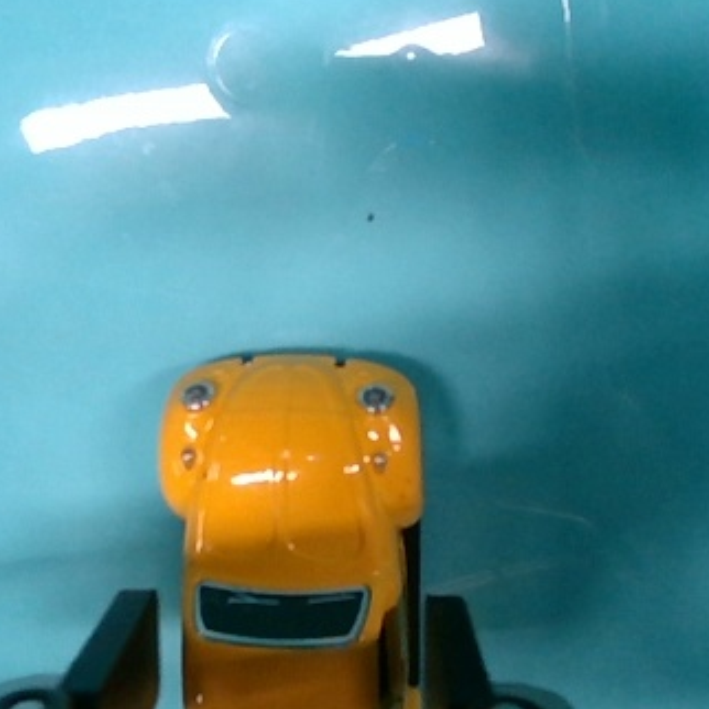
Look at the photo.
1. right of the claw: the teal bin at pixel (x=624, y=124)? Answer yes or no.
yes
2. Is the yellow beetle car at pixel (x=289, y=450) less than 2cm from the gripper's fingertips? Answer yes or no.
no
